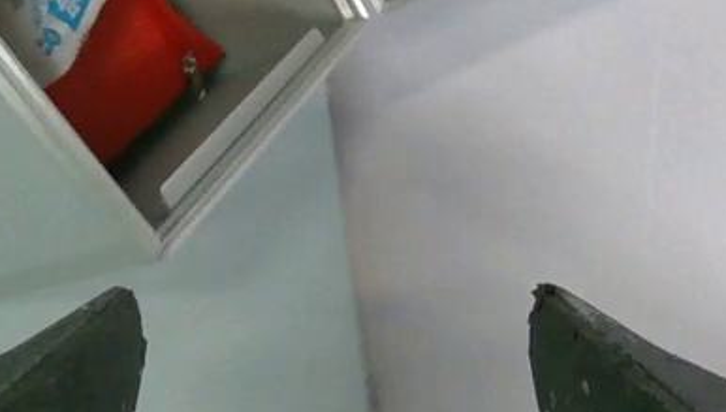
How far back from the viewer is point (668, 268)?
38.3 cm

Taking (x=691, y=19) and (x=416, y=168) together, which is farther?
(x=416, y=168)

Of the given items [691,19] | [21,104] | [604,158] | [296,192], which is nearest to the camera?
[21,104]

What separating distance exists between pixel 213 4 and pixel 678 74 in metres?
0.22

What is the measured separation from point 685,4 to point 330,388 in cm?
26.9

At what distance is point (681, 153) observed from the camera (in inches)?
14.96

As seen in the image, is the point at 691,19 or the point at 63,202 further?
the point at 691,19

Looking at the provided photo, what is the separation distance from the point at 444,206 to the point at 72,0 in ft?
0.81

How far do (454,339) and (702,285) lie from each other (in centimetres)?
13.9

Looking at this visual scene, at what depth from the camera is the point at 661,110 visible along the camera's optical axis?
1.267 ft

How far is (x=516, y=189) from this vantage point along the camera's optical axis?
433 mm

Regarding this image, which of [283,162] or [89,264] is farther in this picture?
[283,162]

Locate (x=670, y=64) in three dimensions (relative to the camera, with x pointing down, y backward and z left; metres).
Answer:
(-0.066, -0.384, -0.144)

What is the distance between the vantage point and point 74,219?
23.4 centimetres

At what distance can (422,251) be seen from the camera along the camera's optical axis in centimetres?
47.0

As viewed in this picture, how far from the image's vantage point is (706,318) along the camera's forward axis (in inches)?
14.67

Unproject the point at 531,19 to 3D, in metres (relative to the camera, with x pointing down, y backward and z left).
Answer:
(-0.098, -0.429, -0.088)

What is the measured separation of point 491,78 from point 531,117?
3.3 cm

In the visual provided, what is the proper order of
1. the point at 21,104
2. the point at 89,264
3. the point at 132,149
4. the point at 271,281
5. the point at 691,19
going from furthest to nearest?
1. the point at 271,281
2. the point at 691,19
3. the point at 132,149
4. the point at 89,264
5. the point at 21,104

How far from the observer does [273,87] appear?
298 mm

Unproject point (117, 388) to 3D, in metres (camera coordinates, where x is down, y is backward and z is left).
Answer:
(0.030, -0.130, 0.040)

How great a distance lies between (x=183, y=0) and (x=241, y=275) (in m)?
0.14

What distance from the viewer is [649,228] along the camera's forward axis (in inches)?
15.30
